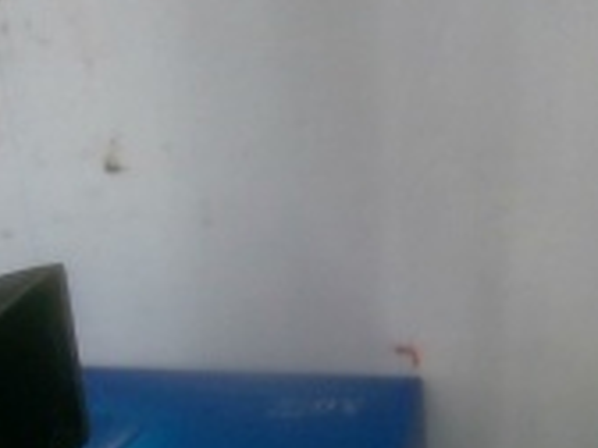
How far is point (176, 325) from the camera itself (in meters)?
0.320

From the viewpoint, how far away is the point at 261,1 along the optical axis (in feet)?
0.921

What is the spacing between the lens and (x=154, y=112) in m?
0.301

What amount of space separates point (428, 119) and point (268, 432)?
0.123m

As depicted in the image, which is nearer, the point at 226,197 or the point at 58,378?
the point at 58,378

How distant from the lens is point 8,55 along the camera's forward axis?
311 mm

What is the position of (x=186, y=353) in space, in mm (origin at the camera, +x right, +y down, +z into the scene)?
(-45, 54, 322)

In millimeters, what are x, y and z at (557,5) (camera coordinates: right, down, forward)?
(87, -73, 255)

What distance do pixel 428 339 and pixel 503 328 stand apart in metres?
0.029

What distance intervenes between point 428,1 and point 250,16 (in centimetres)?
6.4

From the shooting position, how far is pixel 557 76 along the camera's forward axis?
0.260m

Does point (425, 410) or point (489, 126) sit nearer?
point (489, 126)

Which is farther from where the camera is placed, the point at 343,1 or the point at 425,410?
the point at 425,410

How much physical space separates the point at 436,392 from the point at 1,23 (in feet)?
0.716

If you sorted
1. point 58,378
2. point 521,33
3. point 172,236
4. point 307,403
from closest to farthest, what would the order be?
point 58,378 → point 521,33 → point 307,403 → point 172,236

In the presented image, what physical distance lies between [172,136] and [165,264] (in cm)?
5.1

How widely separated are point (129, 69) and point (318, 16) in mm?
75

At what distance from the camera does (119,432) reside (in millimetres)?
273

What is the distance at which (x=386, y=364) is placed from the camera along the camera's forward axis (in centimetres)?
30.1

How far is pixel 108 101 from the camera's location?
1.000 feet

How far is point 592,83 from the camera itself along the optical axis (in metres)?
0.258

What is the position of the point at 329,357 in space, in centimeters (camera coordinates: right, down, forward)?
(1.3, 5.3, 30.6)

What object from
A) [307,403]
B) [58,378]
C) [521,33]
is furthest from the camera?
[307,403]
